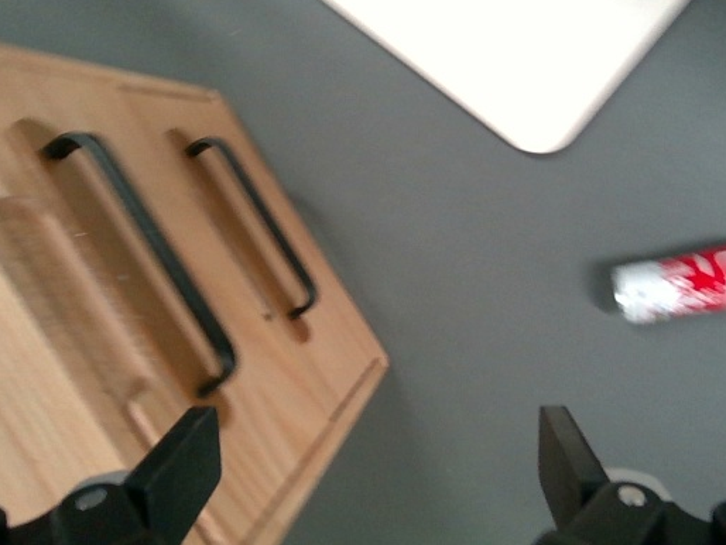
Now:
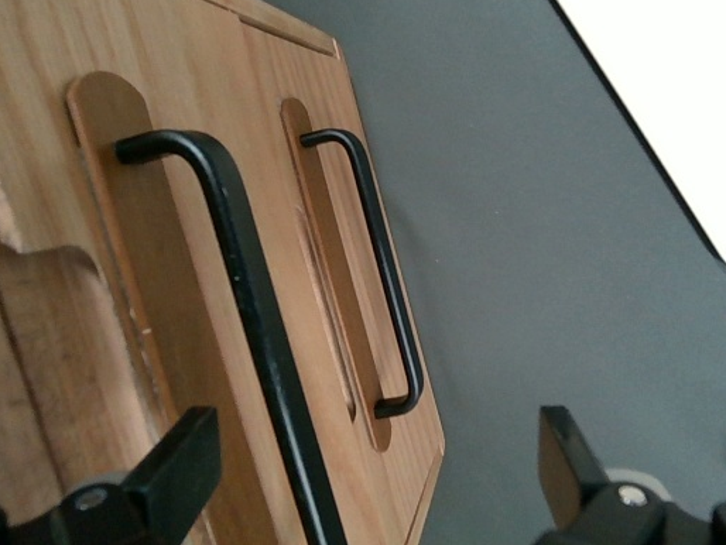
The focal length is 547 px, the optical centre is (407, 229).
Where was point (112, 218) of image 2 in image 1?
[51, 185]
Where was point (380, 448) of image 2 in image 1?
[302, 341]
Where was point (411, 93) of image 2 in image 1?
[276, 109]
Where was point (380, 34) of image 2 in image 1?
[241, 76]
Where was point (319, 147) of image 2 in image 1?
[202, 154]
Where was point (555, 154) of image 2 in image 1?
[385, 116]
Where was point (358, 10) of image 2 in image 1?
[221, 65]
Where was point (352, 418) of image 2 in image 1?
[268, 320]
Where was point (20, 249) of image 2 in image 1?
[5, 195]
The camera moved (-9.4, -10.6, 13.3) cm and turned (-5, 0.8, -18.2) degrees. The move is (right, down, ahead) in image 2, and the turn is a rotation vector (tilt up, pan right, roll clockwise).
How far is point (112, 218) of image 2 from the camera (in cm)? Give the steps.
Match in image 1: (51, 185)
Lens distortion: small
Without the rotation = (51, 185) rotated by (5, -0.8, 18.2) degrees = (73, 23)
Shift in y = 23 - 218 = -195 px
Pixels from centre = 23 - 229 = -206 px
Depth = (focal length * move down - pixels from centre * move ahead) / shift = (547 * (-10.6) - (-206) * 13.3) / (-195) = (-5798.2 - (-2739.8)) / (-195) = -3058.4 / (-195) = 15.7 cm
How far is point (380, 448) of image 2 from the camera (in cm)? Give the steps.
Match in image 1: (302, 341)
Lens distortion: small
Without the rotation = (302, 341) rotated by (5, -0.8, 18.2) degrees = (273, 254)
Shift in y = 254 - 448 = -194 px
Pixels from centre = 254 - 229 = 25 px
Depth = (focal length * move down - pixels from centre * move ahead) / shift = (547 * (-10.6) - 25 * 13.3) / (-194) = (-5798.2 - 332.5) / (-194) = -6130.7 / (-194) = 31.6 cm
